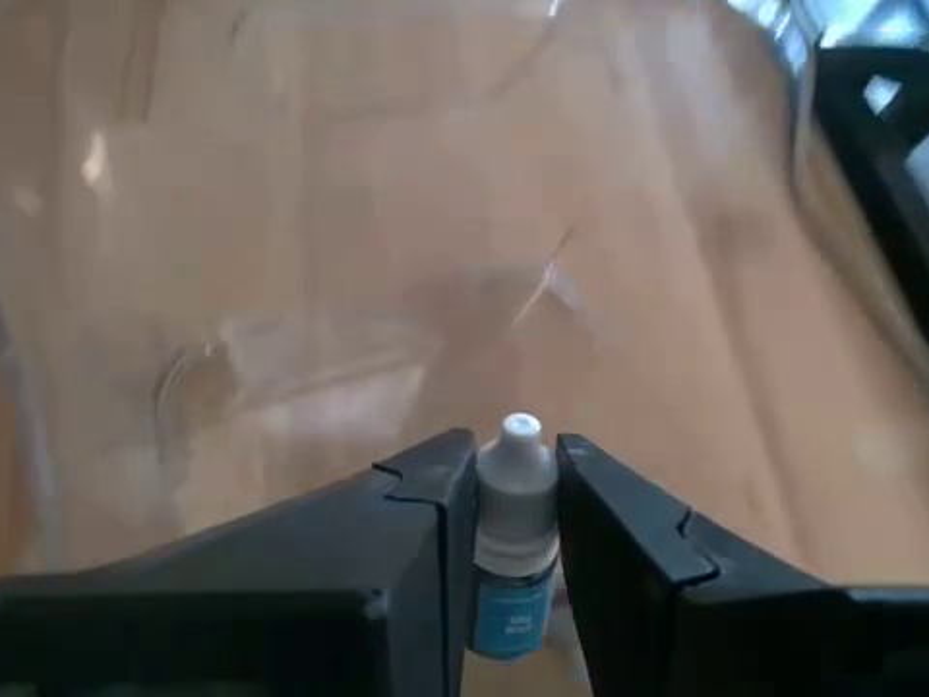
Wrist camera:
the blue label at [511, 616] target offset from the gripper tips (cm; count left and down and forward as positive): [0.2, 1.9, -1.8]
